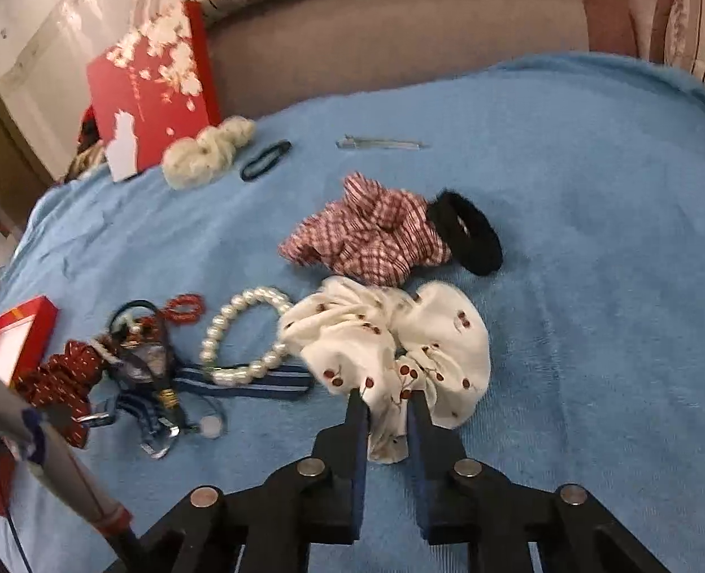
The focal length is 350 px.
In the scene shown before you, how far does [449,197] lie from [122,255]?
1.054ft

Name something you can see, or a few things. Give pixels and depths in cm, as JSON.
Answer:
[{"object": "white cherry-print fabric scrunchie", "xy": [388, 343], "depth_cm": 12.6}, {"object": "blue cloth-covered worktop", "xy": [614, 314], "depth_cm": 13.7}]

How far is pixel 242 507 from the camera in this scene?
66 millimetres

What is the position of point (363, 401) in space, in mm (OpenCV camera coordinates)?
(3, 38, 111)

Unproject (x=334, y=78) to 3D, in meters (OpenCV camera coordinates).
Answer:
(-0.031, -0.299, 0.438)

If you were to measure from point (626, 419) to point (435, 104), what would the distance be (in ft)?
1.095

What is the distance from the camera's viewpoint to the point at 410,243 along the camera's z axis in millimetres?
181

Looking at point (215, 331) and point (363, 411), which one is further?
point (215, 331)

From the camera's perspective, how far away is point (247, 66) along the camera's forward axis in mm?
437

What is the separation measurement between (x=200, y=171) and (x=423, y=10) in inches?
13.84

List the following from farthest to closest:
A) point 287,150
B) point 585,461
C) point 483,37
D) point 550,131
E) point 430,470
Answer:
point 483,37 → point 287,150 → point 550,131 → point 585,461 → point 430,470

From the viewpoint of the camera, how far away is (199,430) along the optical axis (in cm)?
17.0

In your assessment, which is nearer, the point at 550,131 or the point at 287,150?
the point at 550,131

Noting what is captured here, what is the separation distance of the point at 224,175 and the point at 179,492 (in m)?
0.306

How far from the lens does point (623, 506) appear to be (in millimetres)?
86

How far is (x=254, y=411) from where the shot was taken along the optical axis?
17.0 centimetres

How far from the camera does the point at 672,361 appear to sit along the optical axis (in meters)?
0.111

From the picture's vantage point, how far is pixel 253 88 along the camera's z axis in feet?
1.507
